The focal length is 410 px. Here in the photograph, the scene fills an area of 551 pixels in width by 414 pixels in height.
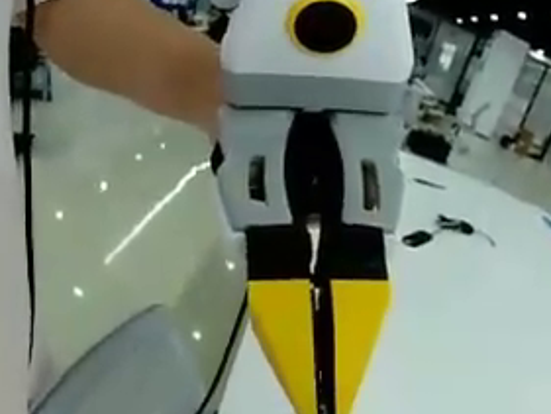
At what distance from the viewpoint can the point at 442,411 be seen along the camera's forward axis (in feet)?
1.687

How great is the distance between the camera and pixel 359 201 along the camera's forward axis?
0.187 meters

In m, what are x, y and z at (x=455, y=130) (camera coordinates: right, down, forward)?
(2.621, -1.224, 5.701)

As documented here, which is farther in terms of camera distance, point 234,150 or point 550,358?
point 550,358

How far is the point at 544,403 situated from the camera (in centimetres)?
55.9

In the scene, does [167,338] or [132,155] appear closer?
[167,338]

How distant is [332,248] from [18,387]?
21.9 cm

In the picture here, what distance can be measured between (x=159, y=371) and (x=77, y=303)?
5.427 feet

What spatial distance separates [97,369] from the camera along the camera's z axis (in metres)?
0.318

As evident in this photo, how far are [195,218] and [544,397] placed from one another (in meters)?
2.336

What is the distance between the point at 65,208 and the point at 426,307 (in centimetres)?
237.3

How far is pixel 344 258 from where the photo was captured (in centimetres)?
18.0

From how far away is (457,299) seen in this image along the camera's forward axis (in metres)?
0.795

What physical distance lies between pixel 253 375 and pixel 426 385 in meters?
0.268

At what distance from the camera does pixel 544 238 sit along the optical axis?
4.300ft

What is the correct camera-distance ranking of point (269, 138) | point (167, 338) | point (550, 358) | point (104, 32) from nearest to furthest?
point (269, 138)
point (104, 32)
point (167, 338)
point (550, 358)

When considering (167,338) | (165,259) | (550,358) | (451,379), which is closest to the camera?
(167,338)

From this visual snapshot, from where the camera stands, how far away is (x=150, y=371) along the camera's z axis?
37.0cm

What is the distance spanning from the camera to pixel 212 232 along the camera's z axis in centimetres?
257.5

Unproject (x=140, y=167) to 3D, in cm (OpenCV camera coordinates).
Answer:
(-106.3, -33.5, 315.2)

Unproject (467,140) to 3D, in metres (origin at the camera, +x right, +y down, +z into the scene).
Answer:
(2.775, -1.077, 5.616)

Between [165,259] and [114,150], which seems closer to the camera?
[165,259]

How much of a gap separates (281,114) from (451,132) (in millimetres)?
6064
